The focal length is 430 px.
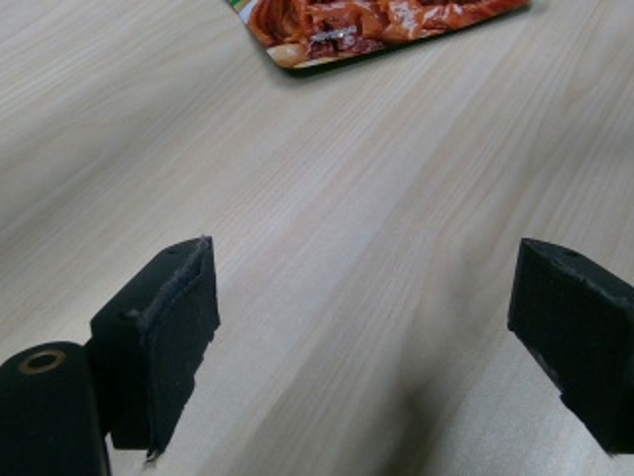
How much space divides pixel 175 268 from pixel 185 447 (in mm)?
69

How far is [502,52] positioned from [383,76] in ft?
0.21

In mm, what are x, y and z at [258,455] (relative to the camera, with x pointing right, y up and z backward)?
(-16, -61, -120)

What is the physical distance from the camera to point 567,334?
0.264 ft

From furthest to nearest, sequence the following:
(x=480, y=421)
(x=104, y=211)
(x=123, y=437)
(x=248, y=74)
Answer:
(x=248, y=74) → (x=104, y=211) → (x=480, y=421) → (x=123, y=437)

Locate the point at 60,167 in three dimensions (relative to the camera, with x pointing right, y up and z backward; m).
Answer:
(-0.111, 0.031, -0.188)

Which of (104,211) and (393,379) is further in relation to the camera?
(104,211)

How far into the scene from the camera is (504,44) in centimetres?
22.0

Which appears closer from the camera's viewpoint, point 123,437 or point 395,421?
point 123,437

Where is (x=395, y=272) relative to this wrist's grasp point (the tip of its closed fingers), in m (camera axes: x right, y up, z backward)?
(0.015, -0.005, -0.037)

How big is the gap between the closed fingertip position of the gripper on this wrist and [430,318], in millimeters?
41

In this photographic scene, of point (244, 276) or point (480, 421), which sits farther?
point (244, 276)

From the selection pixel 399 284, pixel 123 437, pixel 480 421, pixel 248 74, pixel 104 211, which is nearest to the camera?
pixel 123 437

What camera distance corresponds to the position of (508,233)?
156mm

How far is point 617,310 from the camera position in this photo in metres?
0.07

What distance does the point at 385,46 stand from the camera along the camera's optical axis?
0.711 ft

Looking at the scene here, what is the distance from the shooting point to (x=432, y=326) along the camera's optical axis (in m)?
0.14

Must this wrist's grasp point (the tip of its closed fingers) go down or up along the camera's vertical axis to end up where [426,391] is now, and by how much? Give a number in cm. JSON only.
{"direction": "down", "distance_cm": 3.8}

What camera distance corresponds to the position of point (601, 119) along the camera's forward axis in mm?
186

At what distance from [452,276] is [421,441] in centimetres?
5.5

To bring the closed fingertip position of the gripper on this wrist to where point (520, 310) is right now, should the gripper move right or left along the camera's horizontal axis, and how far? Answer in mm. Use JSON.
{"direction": "right", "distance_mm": 33}

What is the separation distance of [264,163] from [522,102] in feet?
0.40

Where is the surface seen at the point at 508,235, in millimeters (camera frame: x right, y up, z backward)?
(70, 1, -156)

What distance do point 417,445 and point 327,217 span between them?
0.08m

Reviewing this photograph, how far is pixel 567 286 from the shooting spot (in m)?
0.08

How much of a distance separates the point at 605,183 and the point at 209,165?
0.16m

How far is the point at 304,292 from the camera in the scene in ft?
0.49
